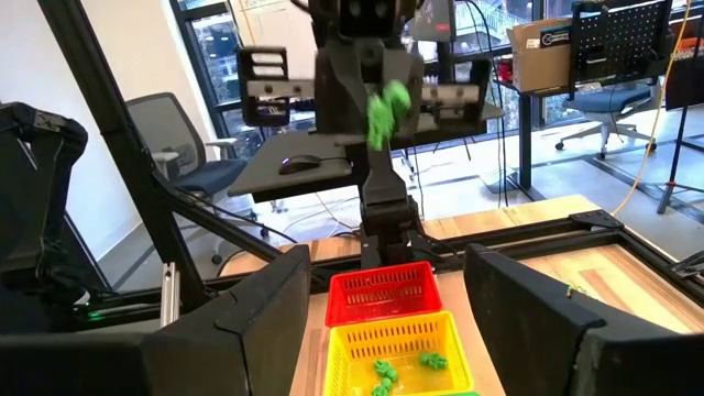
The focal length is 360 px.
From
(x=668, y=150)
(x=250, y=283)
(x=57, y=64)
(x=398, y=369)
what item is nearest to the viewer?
(x=250, y=283)

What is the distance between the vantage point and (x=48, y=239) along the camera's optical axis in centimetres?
58.7

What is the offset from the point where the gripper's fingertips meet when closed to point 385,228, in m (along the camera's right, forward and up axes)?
(0.032, 0.456, -0.030)

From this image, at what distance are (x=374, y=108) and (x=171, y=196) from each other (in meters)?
0.457

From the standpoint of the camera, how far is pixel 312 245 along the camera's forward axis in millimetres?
765

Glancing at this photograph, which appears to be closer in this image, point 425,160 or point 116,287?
point 116,287

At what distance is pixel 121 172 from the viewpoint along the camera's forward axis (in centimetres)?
52.0

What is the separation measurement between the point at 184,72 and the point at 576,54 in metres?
3.032

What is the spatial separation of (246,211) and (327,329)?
2524 mm

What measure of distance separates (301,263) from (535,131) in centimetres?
385.3

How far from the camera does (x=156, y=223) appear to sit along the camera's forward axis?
0.555 metres

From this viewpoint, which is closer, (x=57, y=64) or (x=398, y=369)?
(x=398, y=369)

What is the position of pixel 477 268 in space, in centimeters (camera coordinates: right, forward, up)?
(3.2, 9.5, -1.9)

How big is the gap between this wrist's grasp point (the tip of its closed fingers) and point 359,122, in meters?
0.127

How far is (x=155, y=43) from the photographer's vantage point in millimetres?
3023

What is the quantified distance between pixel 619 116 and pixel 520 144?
1.016 meters

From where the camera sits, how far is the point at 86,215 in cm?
260.0

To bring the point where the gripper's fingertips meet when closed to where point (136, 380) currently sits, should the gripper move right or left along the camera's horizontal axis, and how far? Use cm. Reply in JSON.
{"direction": "left", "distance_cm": 3.3}

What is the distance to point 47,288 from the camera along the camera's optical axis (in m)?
0.587

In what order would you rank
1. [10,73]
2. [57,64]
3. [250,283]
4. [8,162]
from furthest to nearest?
1. [57,64]
2. [10,73]
3. [8,162]
4. [250,283]

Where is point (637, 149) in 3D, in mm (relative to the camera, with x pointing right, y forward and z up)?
(2263, 2859, 394)

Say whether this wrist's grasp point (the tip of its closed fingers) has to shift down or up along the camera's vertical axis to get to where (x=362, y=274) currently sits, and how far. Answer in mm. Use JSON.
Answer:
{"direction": "down", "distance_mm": 100}

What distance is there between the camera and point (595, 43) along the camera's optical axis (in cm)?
184.7

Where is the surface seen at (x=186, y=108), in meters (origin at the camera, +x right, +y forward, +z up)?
(-1.577, 3.239, 0.817)

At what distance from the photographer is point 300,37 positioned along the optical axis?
2.895 metres

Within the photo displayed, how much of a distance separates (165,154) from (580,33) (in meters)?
2.474

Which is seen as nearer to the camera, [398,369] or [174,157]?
[398,369]
